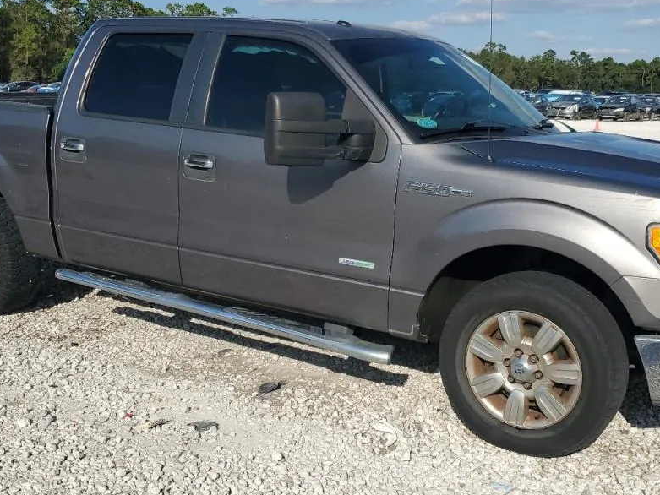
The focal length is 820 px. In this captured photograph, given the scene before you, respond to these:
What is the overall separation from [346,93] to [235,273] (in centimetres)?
118

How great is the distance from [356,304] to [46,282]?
3.08 meters

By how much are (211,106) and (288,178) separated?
0.74m

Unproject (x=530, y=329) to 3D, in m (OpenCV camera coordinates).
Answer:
(0.92, 0.38, 3.73)

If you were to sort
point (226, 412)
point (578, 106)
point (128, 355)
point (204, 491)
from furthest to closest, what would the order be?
1. point (578, 106)
2. point (128, 355)
3. point (226, 412)
4. point (204, 491)

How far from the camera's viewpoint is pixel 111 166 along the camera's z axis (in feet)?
16.4

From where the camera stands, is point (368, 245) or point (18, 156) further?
point (18, 156)

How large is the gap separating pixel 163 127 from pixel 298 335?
150cm

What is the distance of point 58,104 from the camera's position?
5.30 m

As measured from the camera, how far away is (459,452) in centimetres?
390

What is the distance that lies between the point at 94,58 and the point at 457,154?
8.83 ft

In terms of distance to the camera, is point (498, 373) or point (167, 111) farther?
point (167, 111)

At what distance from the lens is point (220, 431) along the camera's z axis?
4.12 m

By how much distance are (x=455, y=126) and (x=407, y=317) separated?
1031 mm

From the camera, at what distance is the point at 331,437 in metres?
4.07

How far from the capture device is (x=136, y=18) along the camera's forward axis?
5.35 m

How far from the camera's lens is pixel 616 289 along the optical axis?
11.4 feet

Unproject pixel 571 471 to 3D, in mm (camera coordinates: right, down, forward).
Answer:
(1104, 1024, 3718)

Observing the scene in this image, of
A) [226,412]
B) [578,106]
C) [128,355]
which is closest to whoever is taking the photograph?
[226,412]

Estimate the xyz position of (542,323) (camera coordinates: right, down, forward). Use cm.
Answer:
(96, 34, 366)

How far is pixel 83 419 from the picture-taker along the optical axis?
4.26m

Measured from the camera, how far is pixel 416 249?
3963mm

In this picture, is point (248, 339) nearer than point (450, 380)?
No
